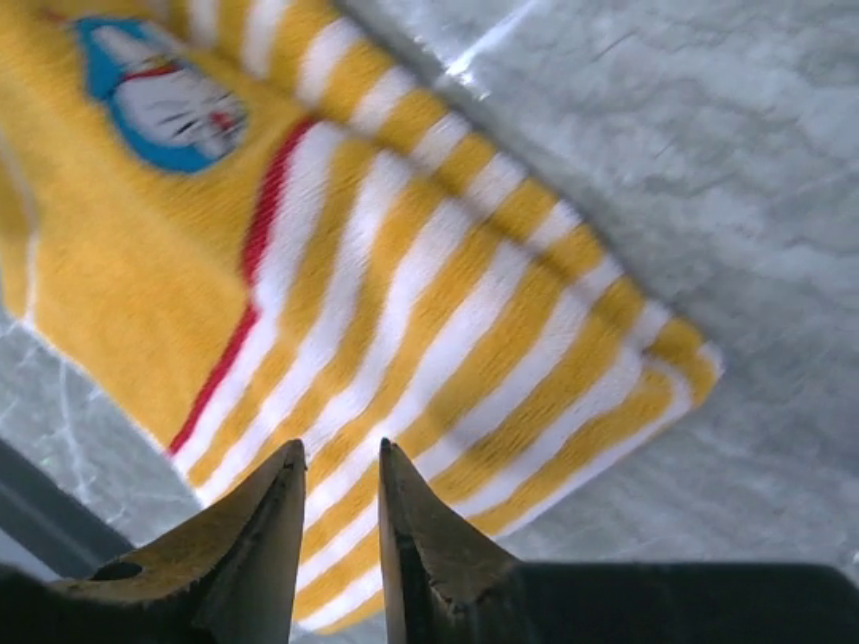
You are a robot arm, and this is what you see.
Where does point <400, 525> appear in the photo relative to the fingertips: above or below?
Below.

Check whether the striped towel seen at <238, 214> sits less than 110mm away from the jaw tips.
Yes.

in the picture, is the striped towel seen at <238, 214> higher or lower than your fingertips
Higher.

